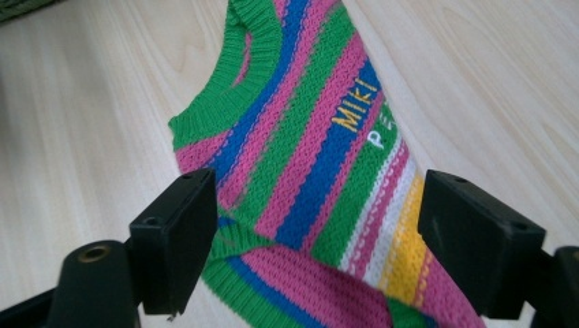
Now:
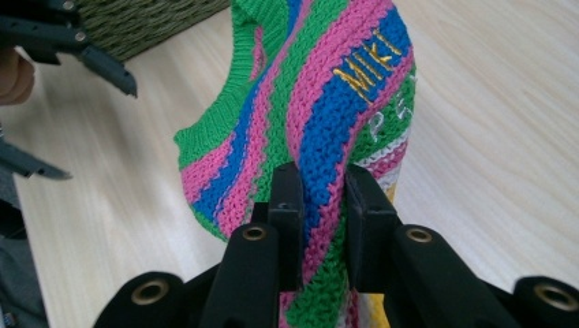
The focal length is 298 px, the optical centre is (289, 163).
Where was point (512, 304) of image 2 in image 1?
on the gripper
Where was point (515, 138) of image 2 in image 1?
[519, 191]
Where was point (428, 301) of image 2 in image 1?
on the gripper
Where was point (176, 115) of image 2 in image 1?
[75, 101]
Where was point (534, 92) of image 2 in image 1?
[557, 126]
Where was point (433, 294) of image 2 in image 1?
on the gripper
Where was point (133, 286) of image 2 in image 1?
on the gripper
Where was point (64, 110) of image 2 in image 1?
out of view
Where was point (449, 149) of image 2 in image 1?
hidden
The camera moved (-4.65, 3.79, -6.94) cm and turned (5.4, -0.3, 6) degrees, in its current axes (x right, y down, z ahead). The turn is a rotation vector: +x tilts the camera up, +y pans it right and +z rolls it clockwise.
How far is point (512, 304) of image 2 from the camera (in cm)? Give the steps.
In image 1: it moves with the camera, so can't triangulate
Depth ≈ 5.5 cm
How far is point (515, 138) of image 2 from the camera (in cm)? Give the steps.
In image 1: (519, 191)
Lens distortion: small
Without the rotation = (519, 191) rotated by (-5.4, 0.3, -6) degrees = (527, 195)
Shift in y = 195 − 138 = 57 px
Pixels from centre = 195 − 163 = 32 px
Depth = (focal length × move down − pixels from centre × move ahead) / shift = (298 × 3.79 − 32 × (-6.94)) / 57 = (1129.42 − (-222.08)) / 57 = 1351.5 / 57 = 23.7 cm
